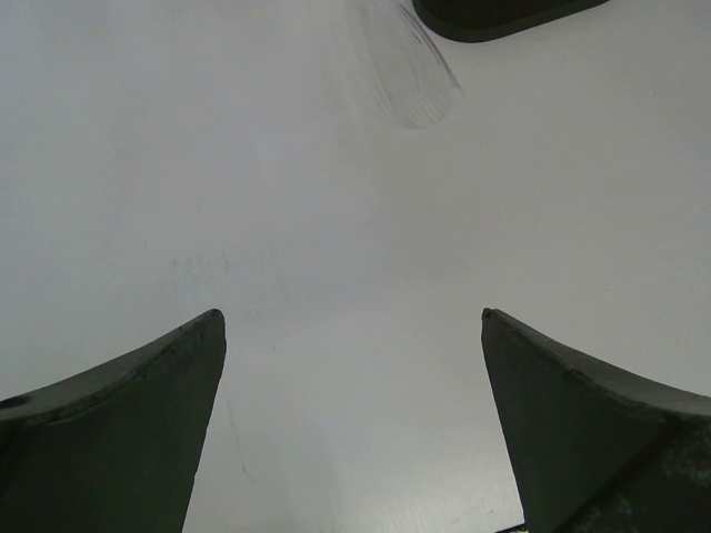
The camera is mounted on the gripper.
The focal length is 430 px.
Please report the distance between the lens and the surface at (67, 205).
39.8 centimeters
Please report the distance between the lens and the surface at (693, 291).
34.2 centimeters
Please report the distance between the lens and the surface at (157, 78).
42.2 centimeters
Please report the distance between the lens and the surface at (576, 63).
39.3 centimeters
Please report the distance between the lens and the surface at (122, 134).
41.1 centimeters
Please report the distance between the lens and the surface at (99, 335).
36.9 centimeters
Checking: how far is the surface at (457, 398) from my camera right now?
33.7 centimeters
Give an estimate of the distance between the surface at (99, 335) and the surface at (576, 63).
49.0 centimeters
